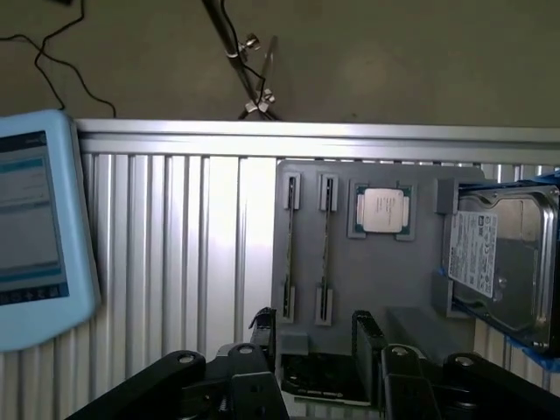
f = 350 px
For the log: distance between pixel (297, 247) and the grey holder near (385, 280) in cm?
9.5 centimeters.

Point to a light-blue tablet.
(35, 227)

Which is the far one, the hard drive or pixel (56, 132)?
Pixel (56, 132).

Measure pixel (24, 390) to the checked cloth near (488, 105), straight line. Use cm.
I don't see a checked cloth.

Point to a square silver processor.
(382, 211)

